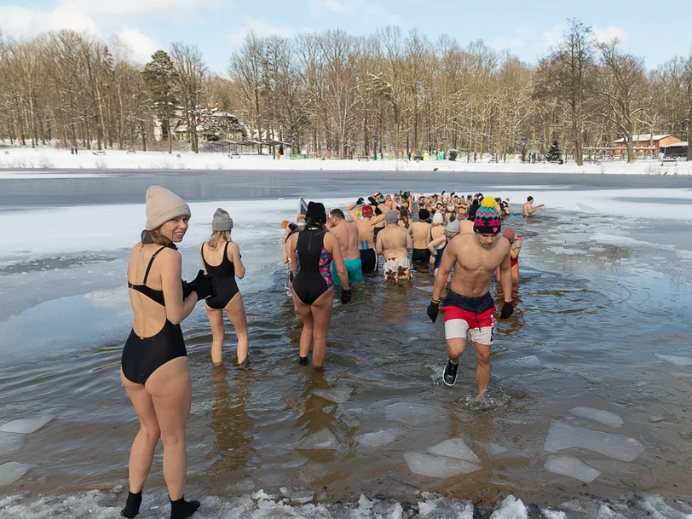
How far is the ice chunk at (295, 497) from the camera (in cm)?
358.5
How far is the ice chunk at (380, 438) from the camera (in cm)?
438.3
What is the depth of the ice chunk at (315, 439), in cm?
432.8
